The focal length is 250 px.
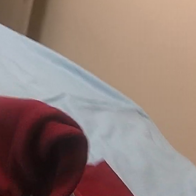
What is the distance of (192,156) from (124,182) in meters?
1.277

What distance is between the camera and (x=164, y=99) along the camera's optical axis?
5.450 feet

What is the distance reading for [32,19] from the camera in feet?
9.288

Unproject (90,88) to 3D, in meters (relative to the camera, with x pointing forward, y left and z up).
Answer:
(0.690, 0.019, 0.024)

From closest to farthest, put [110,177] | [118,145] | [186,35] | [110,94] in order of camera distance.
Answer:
[110,177] < [118,145] < [110,94] < [186,35]

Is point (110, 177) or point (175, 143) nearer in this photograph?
point (110, 177)

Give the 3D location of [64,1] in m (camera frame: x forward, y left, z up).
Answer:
(2.408, 0.302, 0.963)

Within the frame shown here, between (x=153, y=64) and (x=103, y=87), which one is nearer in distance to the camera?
(x=103, y=87)

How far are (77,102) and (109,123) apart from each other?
87 millimetres

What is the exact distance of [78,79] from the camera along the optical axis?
73.7 centimetres

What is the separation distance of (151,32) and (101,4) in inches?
22.43

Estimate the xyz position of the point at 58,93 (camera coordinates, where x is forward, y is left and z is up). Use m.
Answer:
(0.585, 0.091, 0.012)

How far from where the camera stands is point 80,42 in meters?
2.268

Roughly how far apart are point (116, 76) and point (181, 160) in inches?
60.15

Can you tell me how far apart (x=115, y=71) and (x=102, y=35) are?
1.097 feet

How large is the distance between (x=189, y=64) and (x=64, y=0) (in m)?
1.456

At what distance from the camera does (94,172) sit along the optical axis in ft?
1.119

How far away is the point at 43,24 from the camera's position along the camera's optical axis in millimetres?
2679

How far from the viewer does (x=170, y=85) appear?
5.356 feet

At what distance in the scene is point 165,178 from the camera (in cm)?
40.1

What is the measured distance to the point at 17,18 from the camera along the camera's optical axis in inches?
91.82

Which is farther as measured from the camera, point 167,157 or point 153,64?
point 153,64

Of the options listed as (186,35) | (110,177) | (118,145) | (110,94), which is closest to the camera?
(110,177)
